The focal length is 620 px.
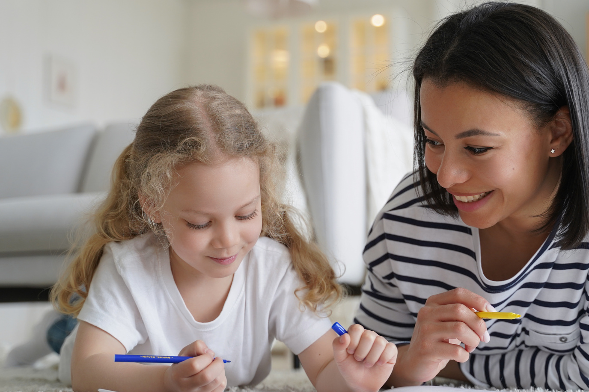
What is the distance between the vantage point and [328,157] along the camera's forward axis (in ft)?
5.34

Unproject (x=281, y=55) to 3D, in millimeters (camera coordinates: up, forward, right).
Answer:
(1177, 5197, -111)

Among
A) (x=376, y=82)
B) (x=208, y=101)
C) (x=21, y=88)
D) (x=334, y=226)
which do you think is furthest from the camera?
(x=376, y=82)

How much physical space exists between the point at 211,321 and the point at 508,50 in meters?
0.64

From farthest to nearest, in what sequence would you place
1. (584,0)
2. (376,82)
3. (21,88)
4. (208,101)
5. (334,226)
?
1. (376,82)
2. (21,88)
3. (584,0)
4. (334,226)
5. (208,101)

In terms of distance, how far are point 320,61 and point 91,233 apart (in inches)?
159

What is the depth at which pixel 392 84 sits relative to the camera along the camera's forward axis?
2325mm

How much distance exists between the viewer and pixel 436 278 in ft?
3.53

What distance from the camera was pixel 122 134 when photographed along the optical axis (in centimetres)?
251

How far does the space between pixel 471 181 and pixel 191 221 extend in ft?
1.38

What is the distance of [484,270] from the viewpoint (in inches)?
41.2

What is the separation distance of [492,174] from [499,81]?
13 centimetres

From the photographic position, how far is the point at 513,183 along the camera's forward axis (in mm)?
870

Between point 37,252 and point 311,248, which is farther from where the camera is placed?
point 37,252

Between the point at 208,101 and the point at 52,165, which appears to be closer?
the point at 208,101

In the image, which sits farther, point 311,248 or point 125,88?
point 125,88

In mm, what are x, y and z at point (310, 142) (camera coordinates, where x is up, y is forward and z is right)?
(144, 1650, 43)

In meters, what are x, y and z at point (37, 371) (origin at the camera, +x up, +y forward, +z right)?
(-0.40, 1.47, -0.59)

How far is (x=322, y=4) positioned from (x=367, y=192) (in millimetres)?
3888

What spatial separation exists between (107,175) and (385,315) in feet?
5.04

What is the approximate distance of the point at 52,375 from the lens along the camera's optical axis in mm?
1368

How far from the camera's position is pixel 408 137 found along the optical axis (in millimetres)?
1962

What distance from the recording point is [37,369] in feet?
4.92
